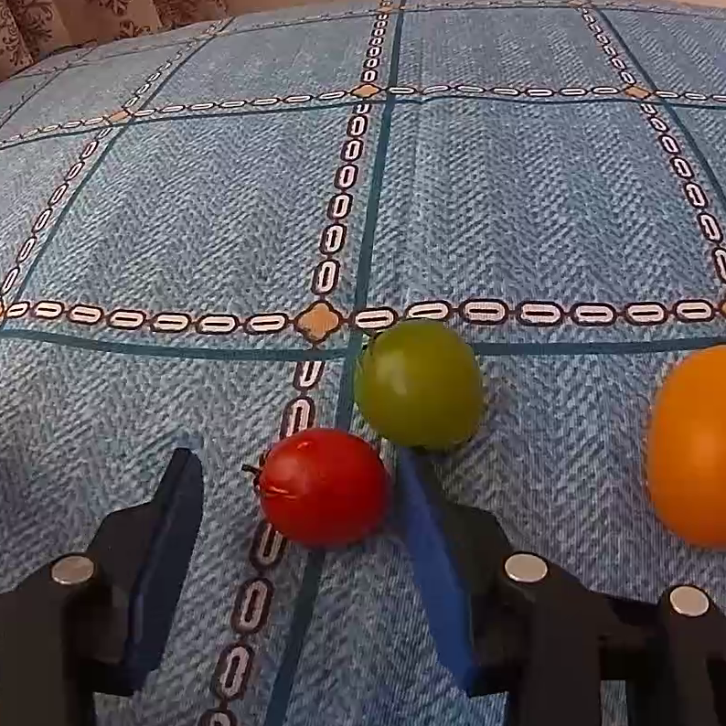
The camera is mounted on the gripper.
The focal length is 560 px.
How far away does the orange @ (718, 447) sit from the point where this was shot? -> 3.3 in
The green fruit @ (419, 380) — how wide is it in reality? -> 1.1 in
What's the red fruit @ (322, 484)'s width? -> 1.1 in
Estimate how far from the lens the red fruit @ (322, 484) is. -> 4.3 in
